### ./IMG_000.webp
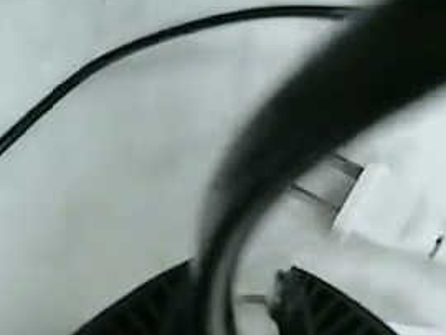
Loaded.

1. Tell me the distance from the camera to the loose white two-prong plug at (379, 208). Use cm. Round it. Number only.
17
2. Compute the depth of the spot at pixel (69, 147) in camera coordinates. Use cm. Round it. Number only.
21
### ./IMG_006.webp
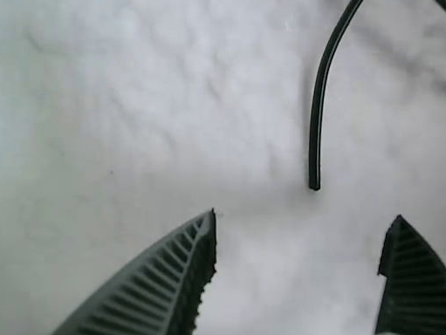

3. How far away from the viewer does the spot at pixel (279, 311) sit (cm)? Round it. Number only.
16
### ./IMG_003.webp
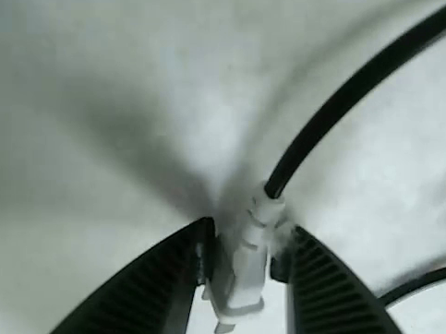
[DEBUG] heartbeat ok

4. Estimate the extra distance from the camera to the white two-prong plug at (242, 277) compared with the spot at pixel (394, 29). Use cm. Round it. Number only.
3
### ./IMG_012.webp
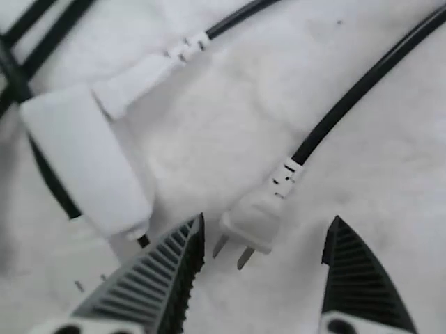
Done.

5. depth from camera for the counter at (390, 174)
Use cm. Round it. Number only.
13
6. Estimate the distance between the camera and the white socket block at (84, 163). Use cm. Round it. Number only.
9
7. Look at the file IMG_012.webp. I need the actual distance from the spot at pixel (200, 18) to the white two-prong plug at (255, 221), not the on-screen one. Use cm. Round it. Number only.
8
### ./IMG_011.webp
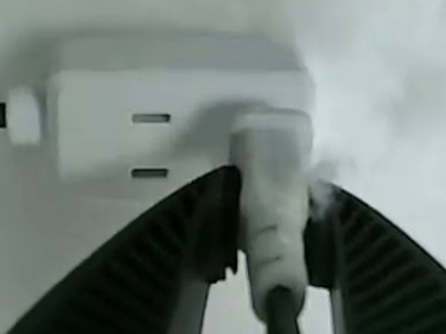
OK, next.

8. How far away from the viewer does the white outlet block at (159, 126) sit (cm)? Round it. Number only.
14
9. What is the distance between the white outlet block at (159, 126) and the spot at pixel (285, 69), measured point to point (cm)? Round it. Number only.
3
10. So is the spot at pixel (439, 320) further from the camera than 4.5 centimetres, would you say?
Yes
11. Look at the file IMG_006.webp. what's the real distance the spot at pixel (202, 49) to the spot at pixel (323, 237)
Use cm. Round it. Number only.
9
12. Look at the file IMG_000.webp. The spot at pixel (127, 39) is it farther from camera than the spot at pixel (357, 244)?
Yes
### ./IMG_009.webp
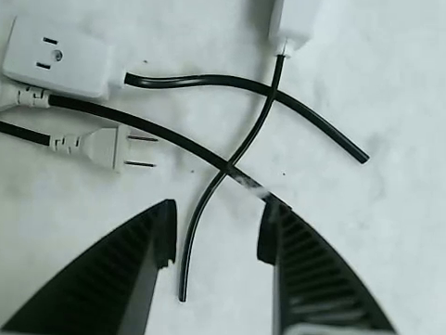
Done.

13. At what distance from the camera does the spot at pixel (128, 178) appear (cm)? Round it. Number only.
21
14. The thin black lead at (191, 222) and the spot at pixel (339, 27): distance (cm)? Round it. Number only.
12
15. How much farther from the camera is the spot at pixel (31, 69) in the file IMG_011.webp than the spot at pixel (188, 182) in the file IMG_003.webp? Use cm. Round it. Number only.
5
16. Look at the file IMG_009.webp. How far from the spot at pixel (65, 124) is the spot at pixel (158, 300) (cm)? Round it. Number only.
10
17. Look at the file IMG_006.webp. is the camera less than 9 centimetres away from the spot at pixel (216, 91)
No
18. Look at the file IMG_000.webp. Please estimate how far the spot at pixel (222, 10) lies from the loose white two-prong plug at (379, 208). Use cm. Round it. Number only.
8
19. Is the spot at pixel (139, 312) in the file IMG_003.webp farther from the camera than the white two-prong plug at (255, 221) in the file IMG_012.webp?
No
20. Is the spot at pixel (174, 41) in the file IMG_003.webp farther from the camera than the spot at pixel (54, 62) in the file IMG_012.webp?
No
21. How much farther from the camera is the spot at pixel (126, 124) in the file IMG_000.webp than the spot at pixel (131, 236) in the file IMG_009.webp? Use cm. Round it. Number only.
9
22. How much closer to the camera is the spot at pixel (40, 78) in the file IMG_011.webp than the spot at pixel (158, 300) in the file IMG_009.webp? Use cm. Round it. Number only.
5
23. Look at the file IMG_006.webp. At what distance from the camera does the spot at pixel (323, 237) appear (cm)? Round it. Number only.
16
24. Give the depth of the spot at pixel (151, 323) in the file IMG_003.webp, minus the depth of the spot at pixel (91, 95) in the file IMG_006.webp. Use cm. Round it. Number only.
-8
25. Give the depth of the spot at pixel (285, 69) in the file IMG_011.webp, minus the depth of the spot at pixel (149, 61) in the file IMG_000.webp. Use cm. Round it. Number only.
-7
